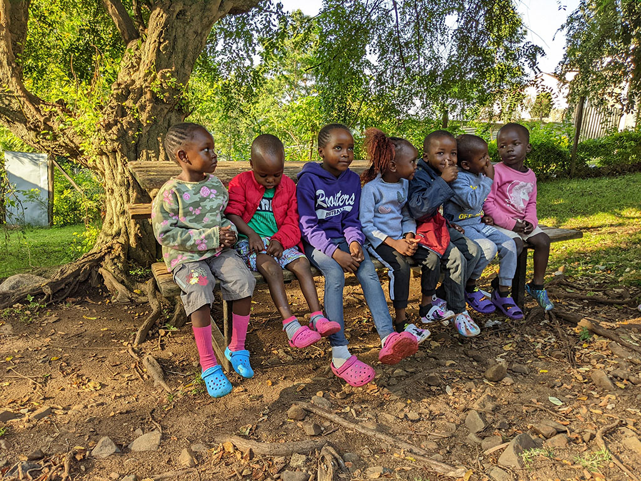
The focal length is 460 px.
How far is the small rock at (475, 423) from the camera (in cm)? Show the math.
Edge pixels: (468, 412), (482, 431)
True span ≈ 13.2 cm
Span in pixels = √((482 − 468)² + (431 − 412)²) = 24 px
Depth = focal length × true span / span in pixels = 460 × 13.2 / 24 = 253.0 cm
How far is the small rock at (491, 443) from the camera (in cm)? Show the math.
Edge pixels: (481, 446), (502, 437)
True span ≈ 11.9 cm
Span in pixels = √((502 − 481)² + (446 − 437)²) = 23 px
Depth = focal length × true span / span in pixels = 460 × 11.9 / 23 = 238.0 cm
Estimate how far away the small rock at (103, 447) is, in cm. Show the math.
Edge pixels: (110, 438), (93, 457)
True span ≈ 13.1 cm
Span in pixels = √((110 − 93)² + (457 − 438)²) = 25 px
Depth = focal length × true span / span in pixels = 460 × 13.1 / 25 = 241.0 cm
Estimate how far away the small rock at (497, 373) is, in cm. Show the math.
Edge pixels: (484, 373), (507, 372)
True span ≈ 15.2 cm
Span in pixels = √((507 − 484)² + (373 − 372)²) = 23 px
Depth = focal length × true span / span in pixels = 460 × 15.2 / 23 = 304.0 cm
